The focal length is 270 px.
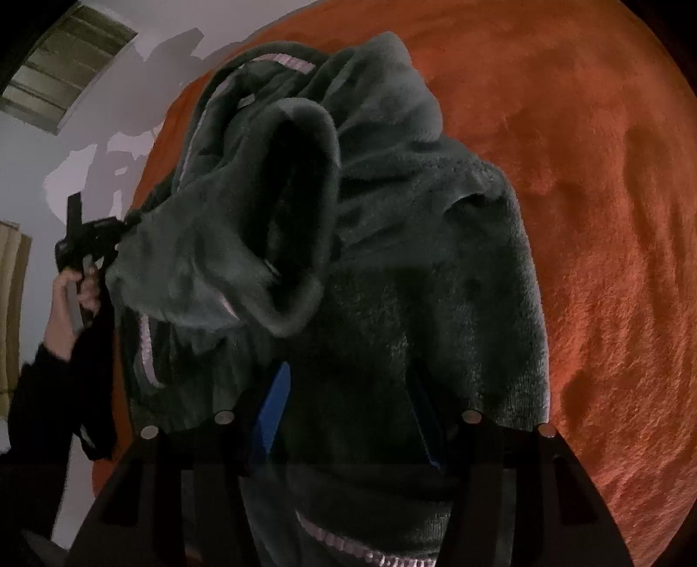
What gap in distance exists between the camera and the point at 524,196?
0.137m

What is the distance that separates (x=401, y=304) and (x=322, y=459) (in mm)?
113

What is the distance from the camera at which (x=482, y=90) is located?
0.521 feet

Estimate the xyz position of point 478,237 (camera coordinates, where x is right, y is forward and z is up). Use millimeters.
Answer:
(74, 135, 33)

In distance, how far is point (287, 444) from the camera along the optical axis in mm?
166

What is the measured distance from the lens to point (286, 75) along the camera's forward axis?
0.239m

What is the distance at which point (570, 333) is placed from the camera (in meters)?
0.112

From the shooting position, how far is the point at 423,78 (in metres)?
0.190

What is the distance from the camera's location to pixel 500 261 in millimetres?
128

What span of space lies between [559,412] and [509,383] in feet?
0.144

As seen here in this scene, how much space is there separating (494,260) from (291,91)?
0.273 m

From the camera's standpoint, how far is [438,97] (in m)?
0.180

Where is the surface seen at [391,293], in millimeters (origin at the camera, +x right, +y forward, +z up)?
(25, 153, 1)

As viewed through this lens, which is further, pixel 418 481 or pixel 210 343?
pixel 210 343

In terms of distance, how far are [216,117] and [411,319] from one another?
1.358 ft

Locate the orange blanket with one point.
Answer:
[588,218]
